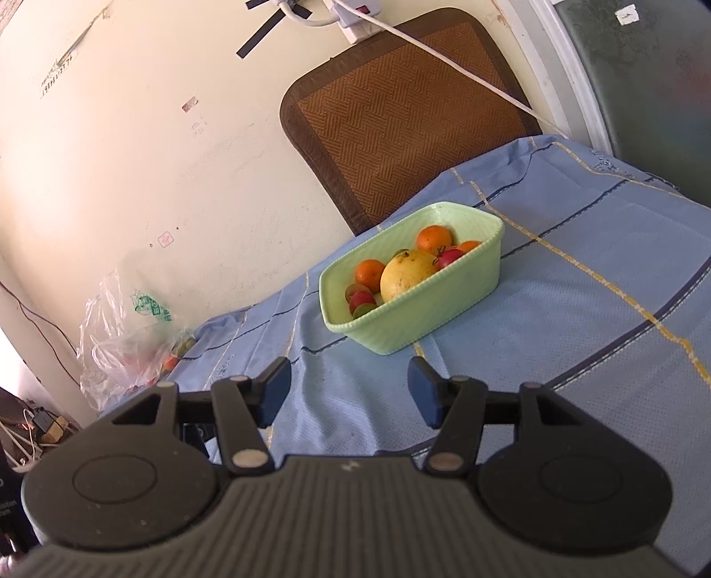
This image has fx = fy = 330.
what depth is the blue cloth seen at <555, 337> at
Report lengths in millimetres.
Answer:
The depth is 198 mm.
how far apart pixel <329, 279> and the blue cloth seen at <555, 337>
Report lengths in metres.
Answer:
The distance is about 0.263 m.
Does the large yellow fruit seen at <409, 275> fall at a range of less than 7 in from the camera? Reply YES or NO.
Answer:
NO
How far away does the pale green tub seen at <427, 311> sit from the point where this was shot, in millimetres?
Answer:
Depth: 265 mm.
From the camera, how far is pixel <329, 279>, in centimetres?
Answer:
Approximately 39.5 cm.
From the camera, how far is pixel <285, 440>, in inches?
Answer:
Maybe 10.3 in.
